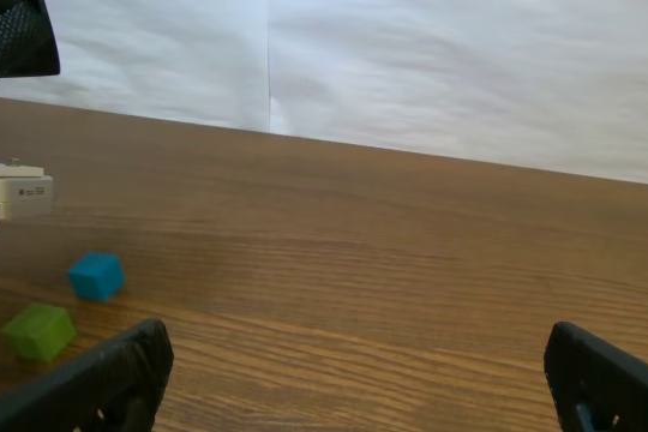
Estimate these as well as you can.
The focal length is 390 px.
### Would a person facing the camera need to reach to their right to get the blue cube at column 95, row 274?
yes

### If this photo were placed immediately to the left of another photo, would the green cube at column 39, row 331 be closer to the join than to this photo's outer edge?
no

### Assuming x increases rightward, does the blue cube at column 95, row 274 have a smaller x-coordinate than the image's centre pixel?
yes

